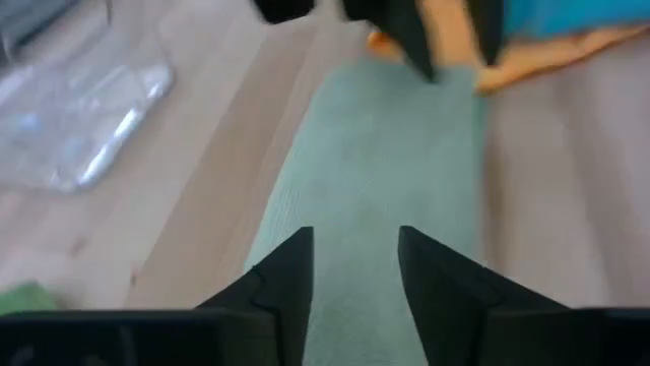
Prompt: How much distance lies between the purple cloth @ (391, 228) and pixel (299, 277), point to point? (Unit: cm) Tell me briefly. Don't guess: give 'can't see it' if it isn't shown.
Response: can't see it

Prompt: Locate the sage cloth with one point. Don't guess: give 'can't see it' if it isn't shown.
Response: (376, 193)

